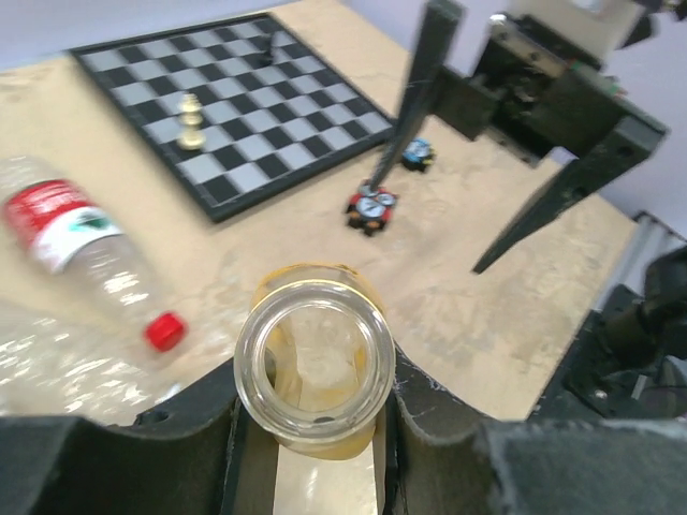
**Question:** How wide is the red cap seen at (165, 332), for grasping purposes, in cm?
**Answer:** Just about 2.9 centimetres.

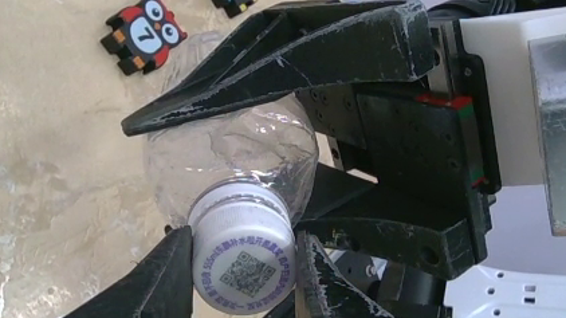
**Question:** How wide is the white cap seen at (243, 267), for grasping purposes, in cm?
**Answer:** Just about 2.6 centimetres.

